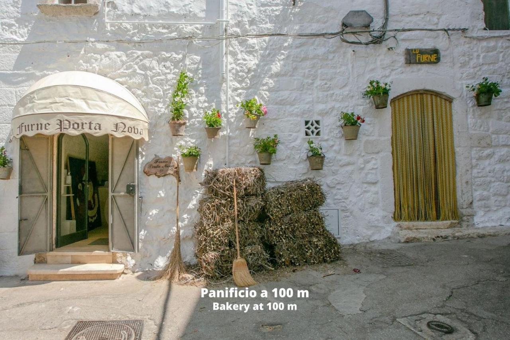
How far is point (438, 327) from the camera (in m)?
3.43
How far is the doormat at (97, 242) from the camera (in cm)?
659.8
